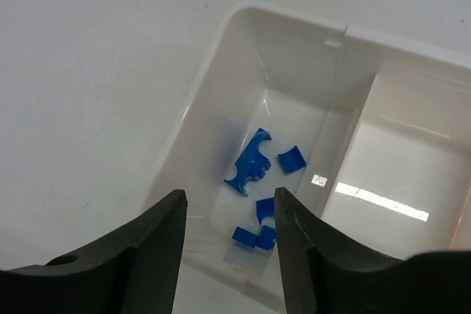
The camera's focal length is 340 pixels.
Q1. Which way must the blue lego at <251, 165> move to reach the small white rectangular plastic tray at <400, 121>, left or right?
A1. right

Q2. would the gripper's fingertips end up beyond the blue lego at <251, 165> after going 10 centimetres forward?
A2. yes

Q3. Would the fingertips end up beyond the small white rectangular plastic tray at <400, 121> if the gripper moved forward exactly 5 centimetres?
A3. no

